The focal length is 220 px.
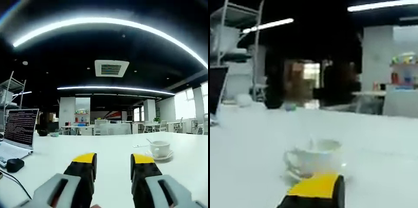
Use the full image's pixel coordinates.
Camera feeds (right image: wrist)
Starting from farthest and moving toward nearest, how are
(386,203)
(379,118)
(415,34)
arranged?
(415,34)
(379,118)
(386,203)

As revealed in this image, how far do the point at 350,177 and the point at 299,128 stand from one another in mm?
517

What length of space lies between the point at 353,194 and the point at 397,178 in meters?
0.109

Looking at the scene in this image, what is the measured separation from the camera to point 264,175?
472mm

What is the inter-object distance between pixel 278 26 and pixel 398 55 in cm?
361.7

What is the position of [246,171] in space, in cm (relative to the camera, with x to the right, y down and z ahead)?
(-16.8, 15.3, 49.0)

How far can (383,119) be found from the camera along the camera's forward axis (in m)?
1.083

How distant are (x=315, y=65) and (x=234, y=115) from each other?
471.3 centimetres

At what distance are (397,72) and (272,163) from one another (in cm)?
390.6

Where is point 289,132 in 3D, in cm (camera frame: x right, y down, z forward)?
(-10.0, 11.0, 87.9)

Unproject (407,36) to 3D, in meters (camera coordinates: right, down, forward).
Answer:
(1.797, -1.334, 3.941)

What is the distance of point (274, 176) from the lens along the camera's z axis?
46.6cm

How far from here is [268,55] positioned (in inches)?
243.51

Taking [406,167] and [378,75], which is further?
[378,75]

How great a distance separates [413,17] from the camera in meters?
4.637

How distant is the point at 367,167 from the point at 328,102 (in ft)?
17.641

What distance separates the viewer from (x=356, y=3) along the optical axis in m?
4.236

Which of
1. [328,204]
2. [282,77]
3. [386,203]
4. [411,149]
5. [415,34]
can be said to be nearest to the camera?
[328,204]

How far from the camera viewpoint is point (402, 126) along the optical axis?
0.906 metres

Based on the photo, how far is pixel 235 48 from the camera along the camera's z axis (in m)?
2.792

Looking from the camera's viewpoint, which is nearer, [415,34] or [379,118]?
[379,118]

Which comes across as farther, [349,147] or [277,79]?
[277,79]

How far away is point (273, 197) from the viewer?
0.375 meters
